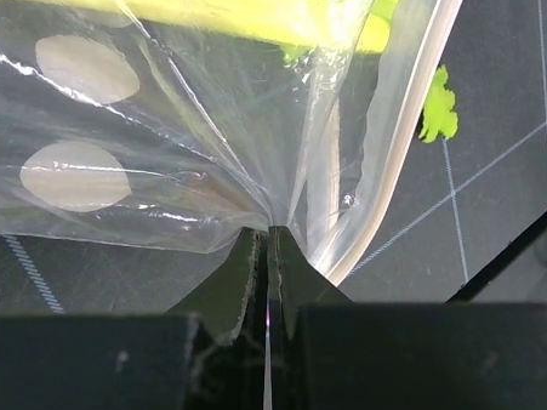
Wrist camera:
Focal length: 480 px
Prompt: Depth check: is the spot at (450, 109) in front of the spot at (288, 87) from the camera's point of view? Return a boolean.
Response: false

Prompt: How far off is the spot at (121, 234) from whoever took this picture? Give it in millimetres.
Response: 171 mm

Prompt: Which one is deeper in the image, the spot at (9, 284) or the spot at (451, 67)?
Response: the spot at (451, 67)

Prompt: Please compute the straight-line distance between the spot at (101, 138) and the spot at (9, 284). Give it in millimetres.
Response: 61 mm

Prompt: Can you estimate how far the spot at (439, 292) is from the spot at (451, 67)? Give it in millimetres.
Response: 142 mm

Prompt: Is the spot at (439, 292) more remote from the camera than the spot at (101, 138)? Return a boolean.
Response: true

Prompt: Distance between the spot at (288, 87) and the spot at (450, 109) please
Give it in millimetres.
Response: 136 mm

